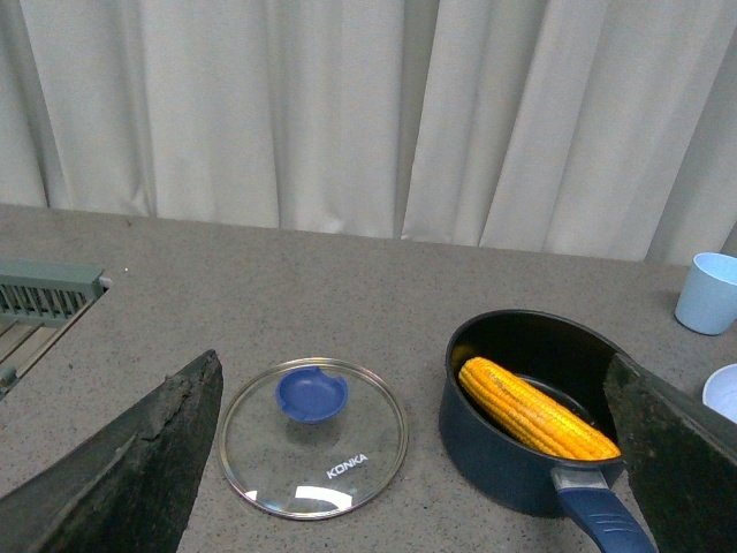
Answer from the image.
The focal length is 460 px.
* **the lid est. width (centimeters):** 17
* **the grey grate located at [40, 293] to the lid located at [313, 438] dist (centimeters):** 46
* **sensor-to-grey grate distance (centimeters):** 61
* **the lid distance from lens (centimeters):** 41
